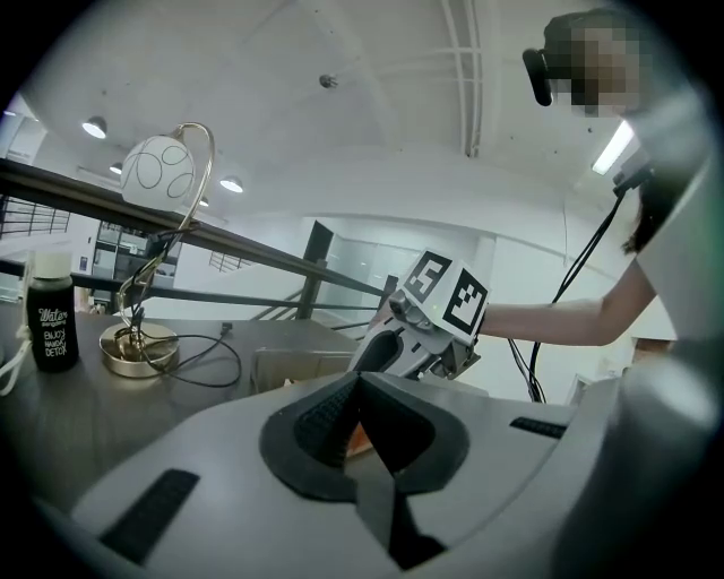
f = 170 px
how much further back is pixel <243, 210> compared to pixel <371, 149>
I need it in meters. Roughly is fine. 1.4 m
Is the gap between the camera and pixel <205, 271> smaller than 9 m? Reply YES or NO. YES
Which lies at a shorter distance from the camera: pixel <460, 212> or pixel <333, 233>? Pixel <460, 212>
